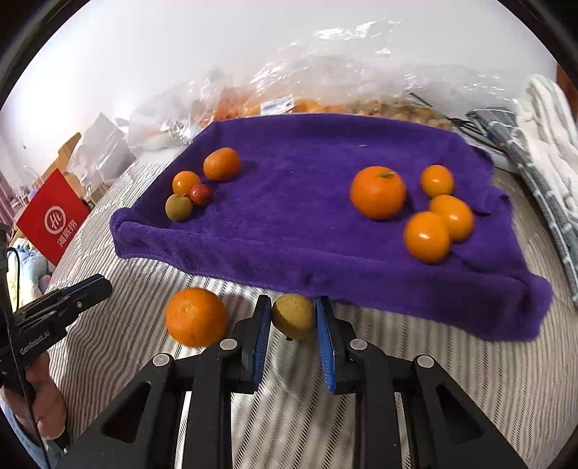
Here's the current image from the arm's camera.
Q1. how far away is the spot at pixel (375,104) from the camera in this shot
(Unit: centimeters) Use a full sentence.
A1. From the viewpoint of this photo, the spot at pixel (375,104) is 26.0 centimeters away.

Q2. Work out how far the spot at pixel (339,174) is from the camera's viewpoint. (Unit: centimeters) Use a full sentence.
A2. Looking through the camera, the spot at pixel (339,174) is about 20.7 centimeters away.

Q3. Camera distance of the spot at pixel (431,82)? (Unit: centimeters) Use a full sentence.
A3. The distance between the lens and the spot at pixel (431,82) is 19.3 centimeters.

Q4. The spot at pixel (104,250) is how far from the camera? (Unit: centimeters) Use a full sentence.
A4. The spot at pixel (104,250) is at a depth of 20.4 centimeters.

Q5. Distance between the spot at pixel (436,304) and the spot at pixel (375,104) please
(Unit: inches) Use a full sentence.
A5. The straight-line distance between the spot at pixel (436,304) and the spot at pixel (375,104) is 11.3 inches.

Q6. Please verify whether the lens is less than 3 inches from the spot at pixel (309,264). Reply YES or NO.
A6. NO

